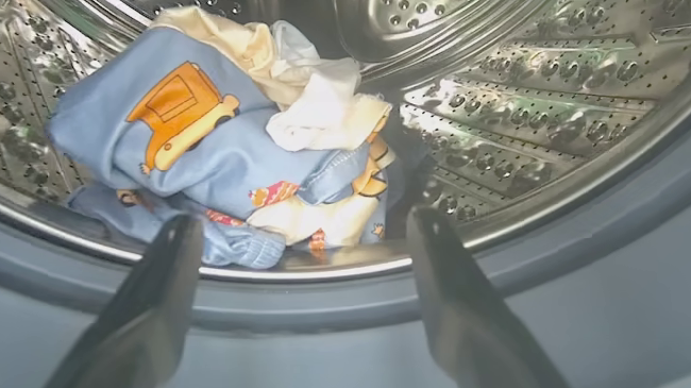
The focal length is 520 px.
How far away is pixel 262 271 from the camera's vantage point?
22.9cm

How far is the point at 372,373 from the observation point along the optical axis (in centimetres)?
20.9

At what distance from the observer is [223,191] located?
0.21m

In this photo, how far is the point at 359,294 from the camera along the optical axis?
232 mm

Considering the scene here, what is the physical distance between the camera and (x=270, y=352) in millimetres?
214

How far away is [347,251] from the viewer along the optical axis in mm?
241
